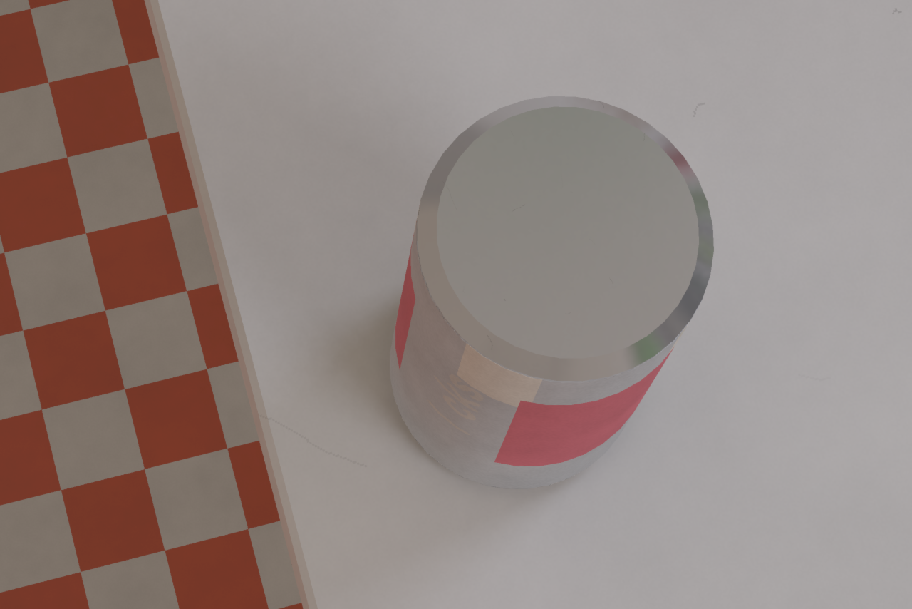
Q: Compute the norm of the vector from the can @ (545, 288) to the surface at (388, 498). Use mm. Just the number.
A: 127
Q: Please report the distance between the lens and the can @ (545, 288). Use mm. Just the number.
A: 543
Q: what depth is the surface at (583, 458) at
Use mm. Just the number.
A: 632
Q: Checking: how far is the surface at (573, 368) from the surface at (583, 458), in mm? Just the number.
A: 95
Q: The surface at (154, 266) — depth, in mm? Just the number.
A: 1550
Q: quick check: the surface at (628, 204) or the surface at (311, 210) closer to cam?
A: surface at (628, 204)
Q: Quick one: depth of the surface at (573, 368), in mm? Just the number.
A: 541
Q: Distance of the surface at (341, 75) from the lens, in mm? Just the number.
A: 684
